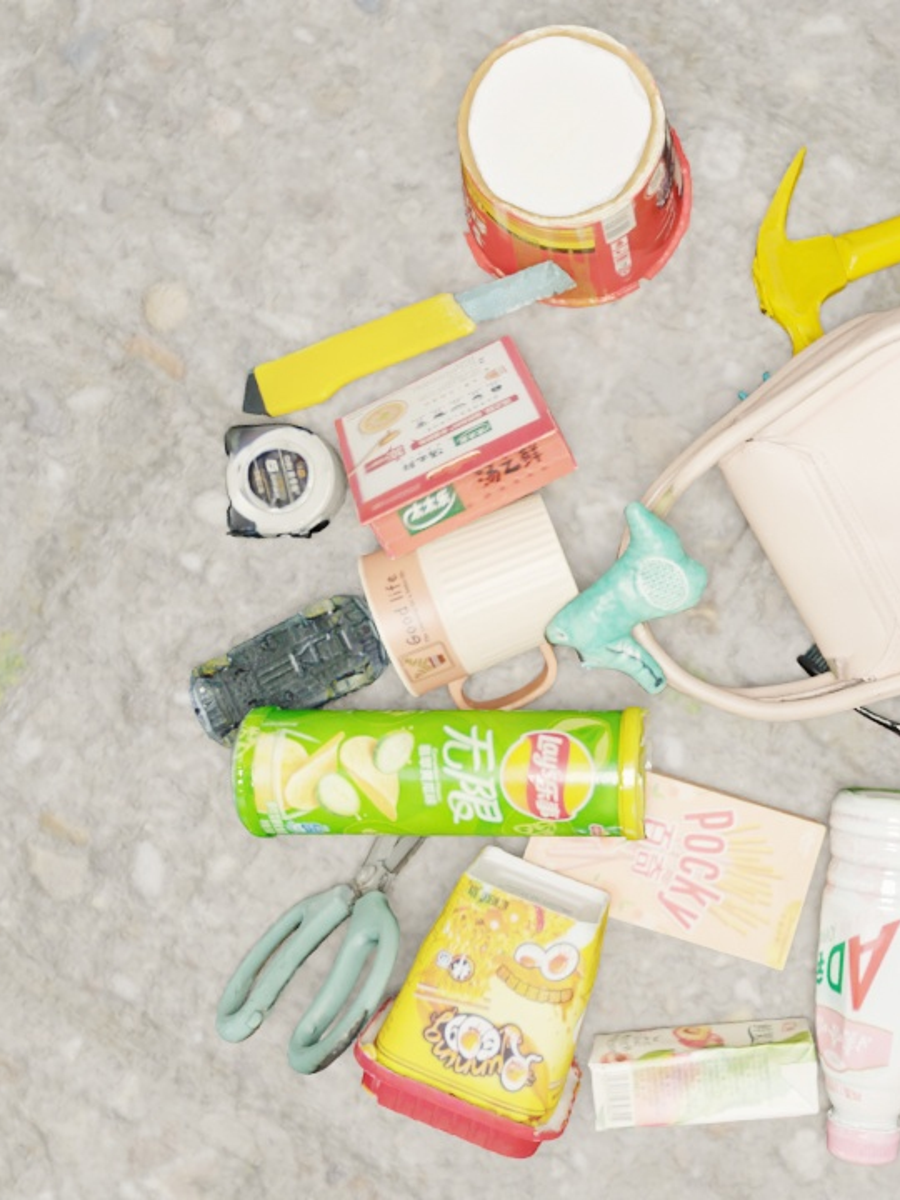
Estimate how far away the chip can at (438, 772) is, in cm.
81.5
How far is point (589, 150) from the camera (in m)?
0.788
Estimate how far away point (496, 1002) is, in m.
0.746
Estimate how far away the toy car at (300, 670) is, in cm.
86.5
